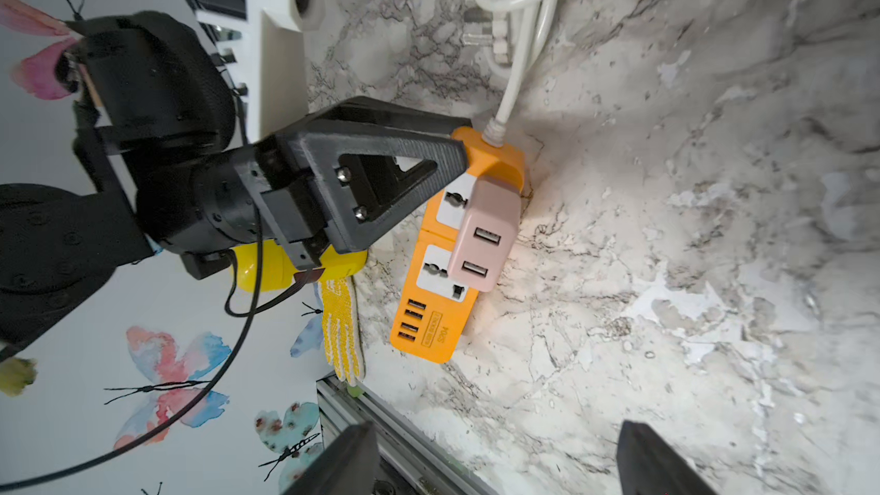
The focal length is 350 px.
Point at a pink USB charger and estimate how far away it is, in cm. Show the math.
Pixel: (489, 227)
Edge pixels: (470, 286), (503, 183)
Span in pixels = sqrt((503 - 470)**2 + (286 - 183)**2) = 108 px
Real span ~ 5.2 cm
Distance from the camera = focal length * real span / span in pixels = 350 * 5.2 / 108 = 16.9 cm
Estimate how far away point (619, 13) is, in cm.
16.9
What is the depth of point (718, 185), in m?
0.15
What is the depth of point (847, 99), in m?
0.12
